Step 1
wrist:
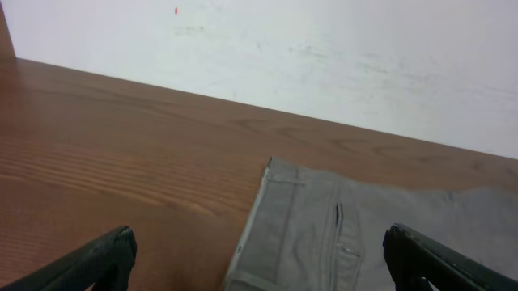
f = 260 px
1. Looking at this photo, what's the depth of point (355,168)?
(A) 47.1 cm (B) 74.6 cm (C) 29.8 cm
(A)
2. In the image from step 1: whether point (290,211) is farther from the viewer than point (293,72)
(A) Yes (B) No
(B)
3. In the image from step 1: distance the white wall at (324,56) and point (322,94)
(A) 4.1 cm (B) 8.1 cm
(B)
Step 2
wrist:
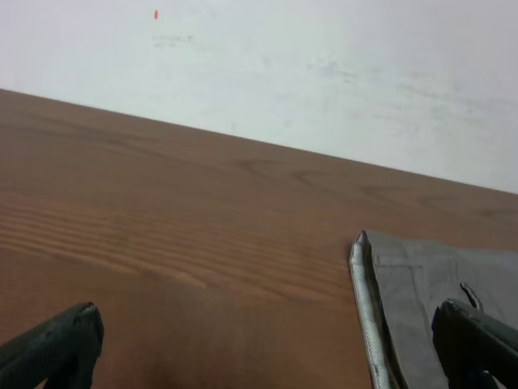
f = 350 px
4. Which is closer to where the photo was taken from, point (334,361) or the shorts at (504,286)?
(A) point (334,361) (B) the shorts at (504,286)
(A)
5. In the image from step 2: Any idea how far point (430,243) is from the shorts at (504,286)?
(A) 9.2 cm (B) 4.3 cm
(A)
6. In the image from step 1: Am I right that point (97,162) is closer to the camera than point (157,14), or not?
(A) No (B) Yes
(B)
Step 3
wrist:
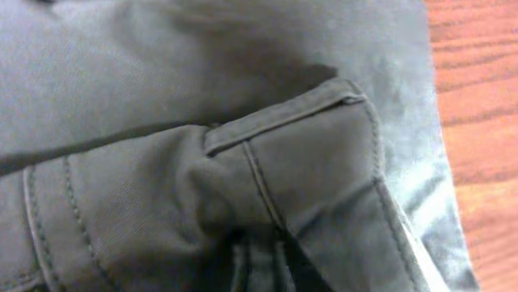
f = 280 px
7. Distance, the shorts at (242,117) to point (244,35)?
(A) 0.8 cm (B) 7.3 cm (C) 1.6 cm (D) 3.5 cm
(D)
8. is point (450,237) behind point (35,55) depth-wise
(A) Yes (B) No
(A)
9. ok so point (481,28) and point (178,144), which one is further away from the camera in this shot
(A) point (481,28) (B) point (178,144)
(A)
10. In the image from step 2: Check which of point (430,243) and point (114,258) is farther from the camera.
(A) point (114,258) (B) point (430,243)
(B)
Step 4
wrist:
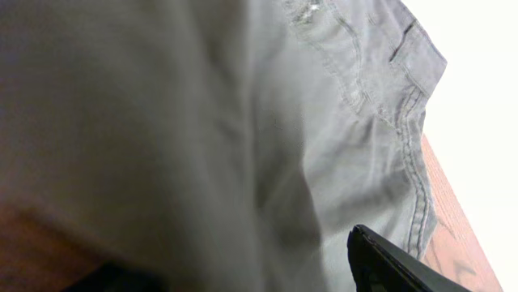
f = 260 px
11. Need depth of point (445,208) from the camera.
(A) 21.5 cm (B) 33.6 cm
(B)
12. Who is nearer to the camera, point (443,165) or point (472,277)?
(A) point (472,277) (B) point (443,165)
(B)
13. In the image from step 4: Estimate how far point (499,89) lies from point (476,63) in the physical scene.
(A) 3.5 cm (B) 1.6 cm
(A)
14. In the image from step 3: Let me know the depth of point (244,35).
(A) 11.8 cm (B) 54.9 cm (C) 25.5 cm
(A)
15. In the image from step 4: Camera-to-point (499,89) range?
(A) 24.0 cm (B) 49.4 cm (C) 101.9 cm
(A)
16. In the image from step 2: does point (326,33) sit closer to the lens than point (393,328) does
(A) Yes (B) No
(B)
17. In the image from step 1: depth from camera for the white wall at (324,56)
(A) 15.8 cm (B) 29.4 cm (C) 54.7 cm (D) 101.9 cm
(C)
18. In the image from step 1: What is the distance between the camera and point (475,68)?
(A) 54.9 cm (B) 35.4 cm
(A)
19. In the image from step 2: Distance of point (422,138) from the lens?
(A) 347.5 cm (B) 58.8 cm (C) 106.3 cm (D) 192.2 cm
(B)
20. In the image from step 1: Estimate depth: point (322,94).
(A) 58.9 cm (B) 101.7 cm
(A)
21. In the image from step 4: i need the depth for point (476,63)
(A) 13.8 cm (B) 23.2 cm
(B)
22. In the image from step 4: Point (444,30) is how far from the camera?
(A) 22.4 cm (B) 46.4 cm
(A)
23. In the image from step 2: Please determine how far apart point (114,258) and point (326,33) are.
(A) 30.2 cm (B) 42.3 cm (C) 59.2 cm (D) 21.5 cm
(B)
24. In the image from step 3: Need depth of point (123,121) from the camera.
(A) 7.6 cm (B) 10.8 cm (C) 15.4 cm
(B)
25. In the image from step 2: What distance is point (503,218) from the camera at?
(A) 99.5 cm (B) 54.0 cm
(B)
